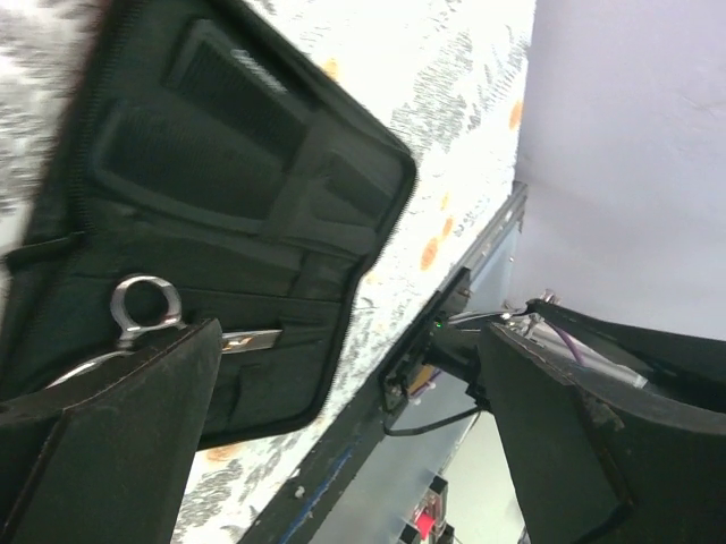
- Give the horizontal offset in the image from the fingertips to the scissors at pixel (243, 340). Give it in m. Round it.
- 0.06 meters left, roughly.
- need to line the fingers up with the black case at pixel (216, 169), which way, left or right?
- Left for the black case at pixel (216, 169).
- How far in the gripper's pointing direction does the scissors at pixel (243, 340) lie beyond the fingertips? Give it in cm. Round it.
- Close to 5 centimeters.
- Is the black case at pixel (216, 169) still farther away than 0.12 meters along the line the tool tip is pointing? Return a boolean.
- false
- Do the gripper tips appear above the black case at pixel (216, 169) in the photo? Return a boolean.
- False.
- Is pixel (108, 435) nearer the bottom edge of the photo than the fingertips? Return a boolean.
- True.
